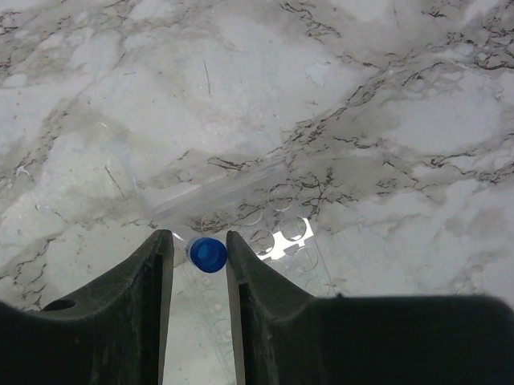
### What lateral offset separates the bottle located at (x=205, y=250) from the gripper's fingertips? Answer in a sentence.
The off-center distance of the bottle located at (x=205, y=250) from the gripper centerline is 3 mm right.

